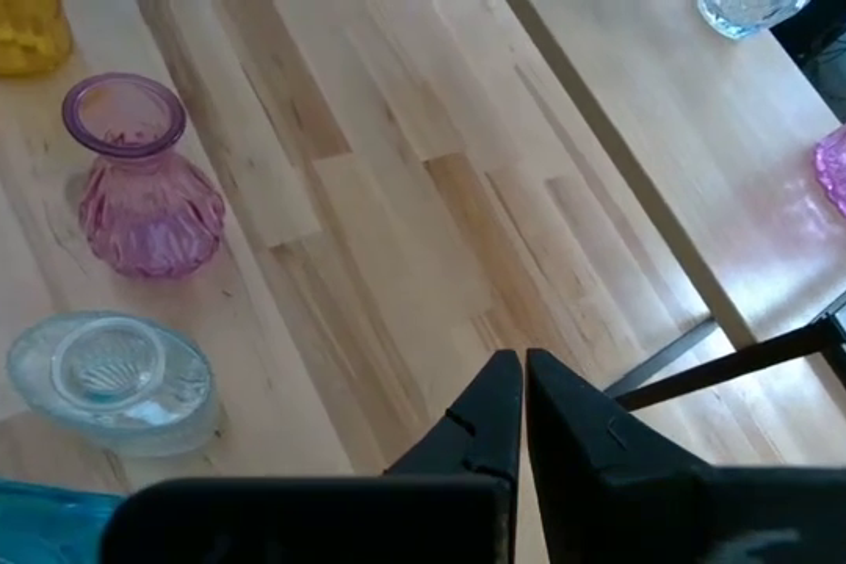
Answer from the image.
Prompt: Distance of the slim pink vase at column 154, row 206 from the lens? (in inches) A rough figure will do. Number only.
Response: 8

Prompt: how long the slim pink vase at column 154, row 206 in real life
(in inches) A rough figure will do. Number only.
Response: 4

Prompt: Would the slim pink vase at column 154, row 206 make it through a 4 in-wide passage?
Response: Yes

